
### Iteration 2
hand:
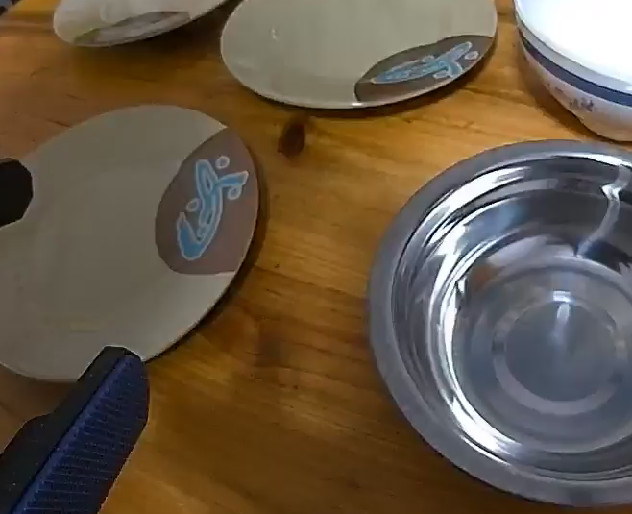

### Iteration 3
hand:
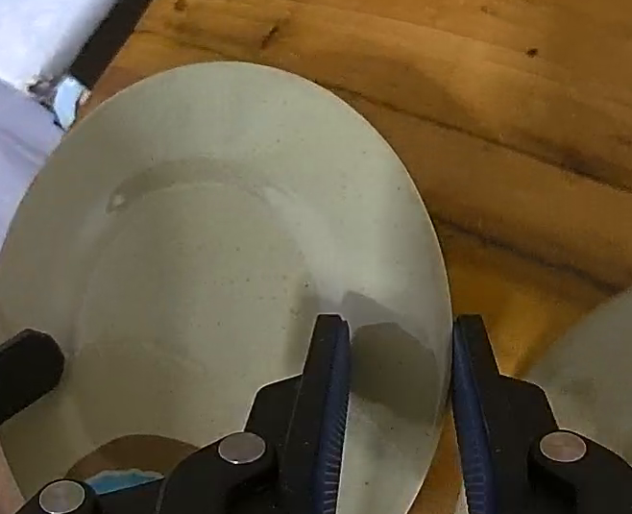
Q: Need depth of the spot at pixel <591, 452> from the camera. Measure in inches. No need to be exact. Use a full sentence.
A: The camera's distance to the spot at pixel <591, 452> comes out to 3 inches.
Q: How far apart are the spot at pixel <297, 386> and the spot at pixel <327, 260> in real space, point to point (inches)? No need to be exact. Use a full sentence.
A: distance from the spot at pixel <297, 386> to the spot at pixel <327, 260> is roughly 2 inches
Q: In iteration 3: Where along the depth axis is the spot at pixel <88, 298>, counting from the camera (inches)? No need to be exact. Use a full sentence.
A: The camera sees the spot at pixel <88, 298> at a depth of 7 inches.
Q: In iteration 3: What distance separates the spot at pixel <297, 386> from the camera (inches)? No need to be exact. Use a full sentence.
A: The range from the camera to the spot at pixel <297, 386> is 4 inches.
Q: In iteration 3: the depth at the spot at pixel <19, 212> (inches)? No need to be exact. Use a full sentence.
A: From where the picture was taken, the spot at pixel <19, 212> is about 7 inches away.
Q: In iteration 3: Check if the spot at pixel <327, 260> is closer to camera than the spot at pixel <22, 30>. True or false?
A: true
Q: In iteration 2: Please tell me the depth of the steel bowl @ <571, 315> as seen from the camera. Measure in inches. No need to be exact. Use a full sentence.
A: The steel bowl @ <571, 315> is at a depth of 8 inches.
